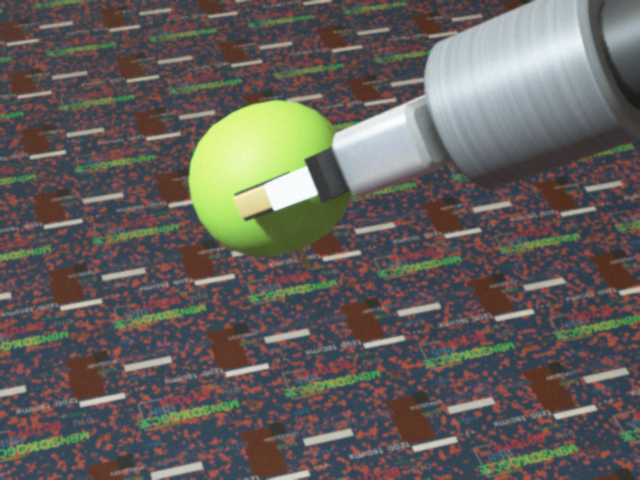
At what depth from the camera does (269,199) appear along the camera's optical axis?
0.521m

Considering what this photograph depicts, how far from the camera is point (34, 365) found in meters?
1.930

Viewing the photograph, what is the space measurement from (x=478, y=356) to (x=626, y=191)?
54.9 cm

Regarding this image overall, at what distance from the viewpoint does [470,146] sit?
0.485 m

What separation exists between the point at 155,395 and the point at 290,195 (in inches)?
55.99

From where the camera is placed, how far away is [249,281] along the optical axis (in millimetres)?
2091

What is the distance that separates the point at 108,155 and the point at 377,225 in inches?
22.00

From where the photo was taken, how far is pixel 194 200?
55.9 centimetres

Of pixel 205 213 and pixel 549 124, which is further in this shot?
pixel 205 213

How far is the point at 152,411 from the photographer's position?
6.084 ft

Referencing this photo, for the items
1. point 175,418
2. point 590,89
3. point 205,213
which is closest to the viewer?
point 590,89

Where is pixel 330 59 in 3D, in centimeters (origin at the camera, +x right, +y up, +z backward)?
(2.3, 39.3, -267.1)

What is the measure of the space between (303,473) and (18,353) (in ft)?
1.698

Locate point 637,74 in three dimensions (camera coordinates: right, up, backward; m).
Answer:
(0.118, 0.062, -0.456)

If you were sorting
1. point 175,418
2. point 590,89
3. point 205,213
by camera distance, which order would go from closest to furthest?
point 590,89 < point 205,213 < point 175,418

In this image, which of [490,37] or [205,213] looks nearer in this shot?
[490,37]

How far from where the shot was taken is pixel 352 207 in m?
2.256

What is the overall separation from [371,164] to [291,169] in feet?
0.180

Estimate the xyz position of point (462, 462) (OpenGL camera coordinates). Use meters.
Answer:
(0.207, -0.323, -1.779)

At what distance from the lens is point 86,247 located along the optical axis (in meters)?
2.160

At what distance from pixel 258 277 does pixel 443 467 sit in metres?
0.508

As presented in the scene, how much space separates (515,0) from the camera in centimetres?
288.9

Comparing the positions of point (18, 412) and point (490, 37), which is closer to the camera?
point (490, 37)
